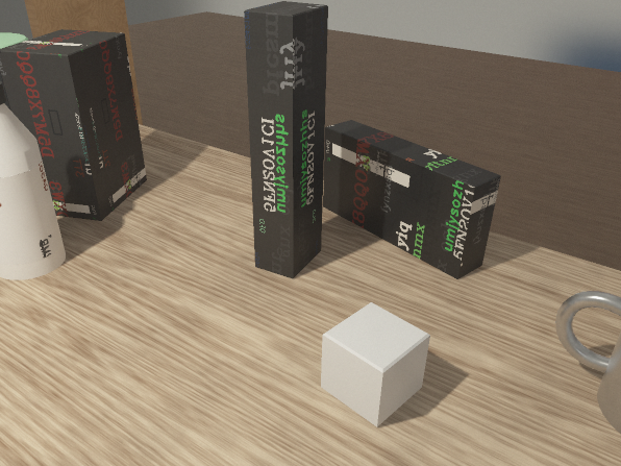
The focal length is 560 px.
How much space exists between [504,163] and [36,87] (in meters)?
2.374

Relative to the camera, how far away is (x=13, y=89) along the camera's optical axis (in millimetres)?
491

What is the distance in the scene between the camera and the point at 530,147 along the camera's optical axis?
2.745 metres

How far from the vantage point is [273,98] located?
0.394 meters

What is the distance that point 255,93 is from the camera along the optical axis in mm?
399

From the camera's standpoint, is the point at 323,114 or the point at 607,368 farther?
the point at 323,114

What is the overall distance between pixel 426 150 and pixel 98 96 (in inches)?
11.75

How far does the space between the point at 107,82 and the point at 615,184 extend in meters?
2.379

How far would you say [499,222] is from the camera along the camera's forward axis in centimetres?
207.6

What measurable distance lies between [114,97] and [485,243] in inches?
14.47

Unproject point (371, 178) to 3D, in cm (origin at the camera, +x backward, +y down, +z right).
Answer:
(-50.6, -4.8, 5.5)

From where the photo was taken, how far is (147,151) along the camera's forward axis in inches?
27.48

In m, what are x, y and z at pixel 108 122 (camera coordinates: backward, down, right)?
(-0.536, -0.105, -0.191)

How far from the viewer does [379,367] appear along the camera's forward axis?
12.12 inches

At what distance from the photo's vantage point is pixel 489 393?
0.354 metres

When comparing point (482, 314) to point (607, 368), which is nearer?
point (607, 368)
